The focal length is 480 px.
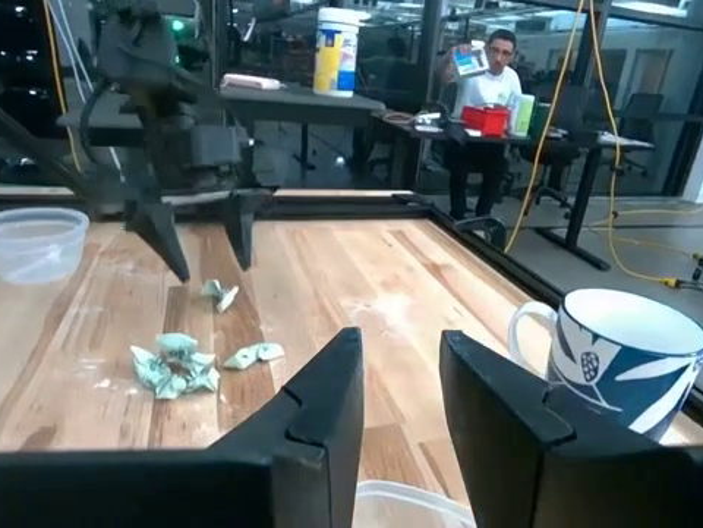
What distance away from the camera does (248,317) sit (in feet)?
1.527

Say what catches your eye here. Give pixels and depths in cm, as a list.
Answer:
- single packet (221,295): 48.8 cm
- seated person (492,74): 264.8 cm
- blue-and-white patterned mug (618,360): 26.5 cm

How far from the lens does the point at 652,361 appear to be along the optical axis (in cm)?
25.9

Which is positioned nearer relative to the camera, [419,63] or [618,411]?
[618,411]

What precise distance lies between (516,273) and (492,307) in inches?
4.08

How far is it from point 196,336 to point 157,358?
5.1 cm

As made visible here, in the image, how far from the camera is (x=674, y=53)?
3.941 m

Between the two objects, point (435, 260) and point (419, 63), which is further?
point (419, 63)

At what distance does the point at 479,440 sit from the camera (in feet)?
0.263

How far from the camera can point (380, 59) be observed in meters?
3.408

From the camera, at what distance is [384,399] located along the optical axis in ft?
1.205

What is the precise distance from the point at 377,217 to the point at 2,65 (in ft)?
12.135

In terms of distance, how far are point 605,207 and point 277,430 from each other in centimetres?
465.0

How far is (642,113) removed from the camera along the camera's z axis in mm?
4046

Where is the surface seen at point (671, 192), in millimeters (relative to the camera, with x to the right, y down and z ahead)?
(3077, -683, 4485)

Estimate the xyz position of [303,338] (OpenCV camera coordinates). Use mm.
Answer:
(-44, 68, 440)

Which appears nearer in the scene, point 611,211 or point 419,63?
point 419,63

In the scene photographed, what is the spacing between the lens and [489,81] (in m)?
2.610
